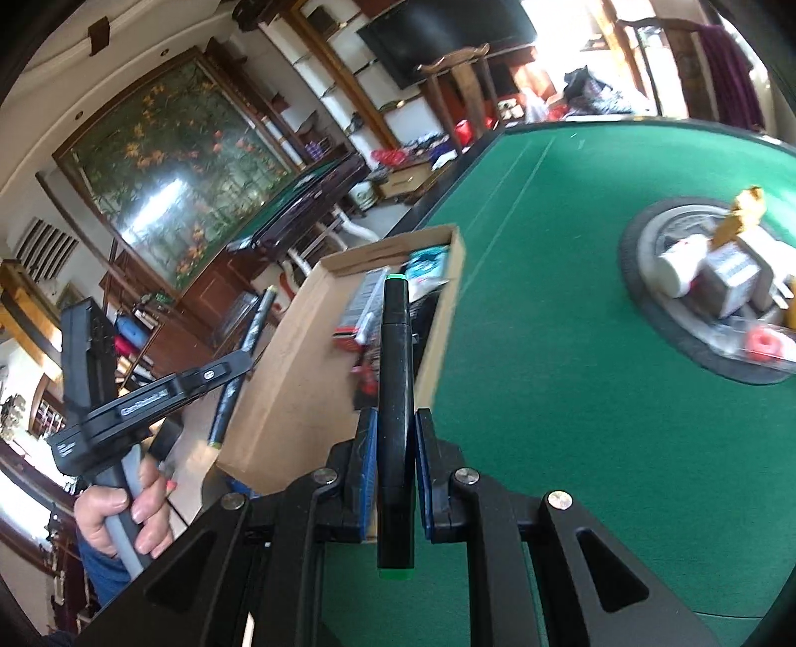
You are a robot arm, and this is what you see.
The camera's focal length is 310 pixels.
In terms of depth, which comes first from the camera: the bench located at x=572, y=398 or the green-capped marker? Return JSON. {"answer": "green-capped marker"}
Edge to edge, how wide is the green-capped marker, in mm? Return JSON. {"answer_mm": 14}
